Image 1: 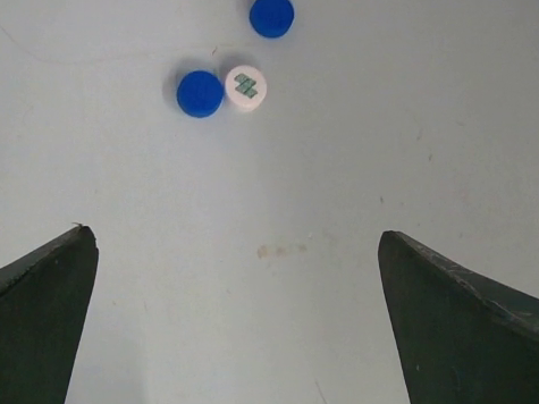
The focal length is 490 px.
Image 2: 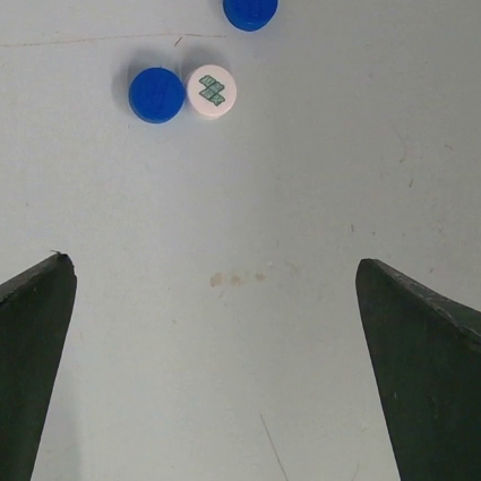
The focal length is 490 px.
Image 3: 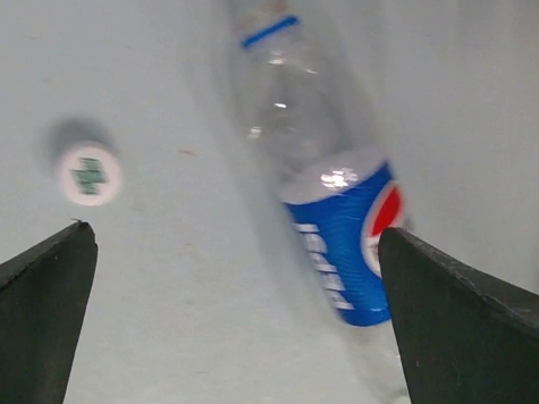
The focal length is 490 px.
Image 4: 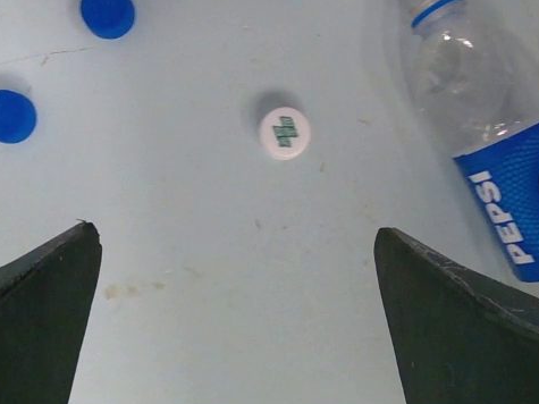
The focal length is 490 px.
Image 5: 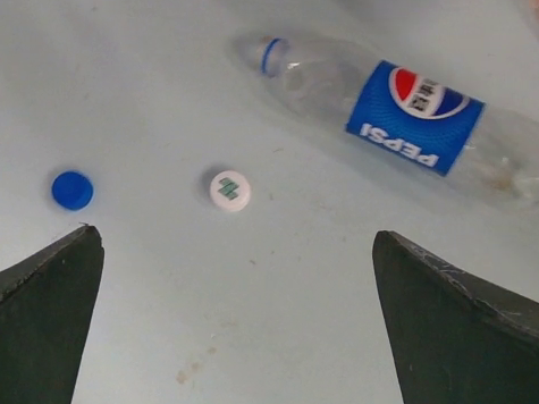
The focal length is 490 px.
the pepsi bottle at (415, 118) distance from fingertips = 216 millimetres
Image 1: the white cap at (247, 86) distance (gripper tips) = 196 millimetres
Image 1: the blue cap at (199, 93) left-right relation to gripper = Left
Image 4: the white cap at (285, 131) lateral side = Right
